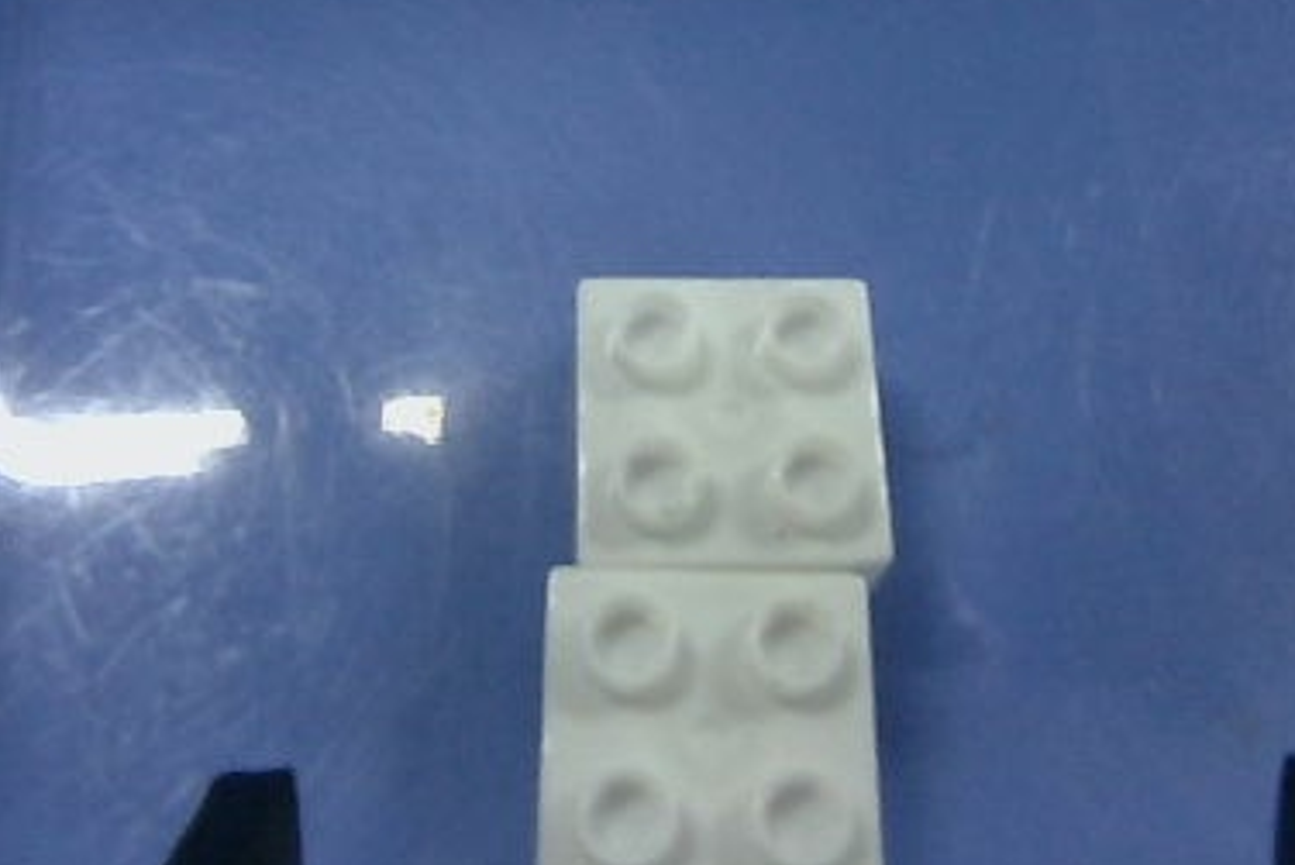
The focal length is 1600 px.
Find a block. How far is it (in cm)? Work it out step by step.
Location: (711, 697)
Edges: (542, 751), (873, 751)
Apparent size = 873 − 542 = 331 px
Real size ≈ 3.2 cm
Depth = focal length × real size / apparent size = 1600 × 3.2 / 331 = 15.5 cm
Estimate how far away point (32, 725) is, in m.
0.168
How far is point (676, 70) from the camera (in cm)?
21.2
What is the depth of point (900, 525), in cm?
18.5
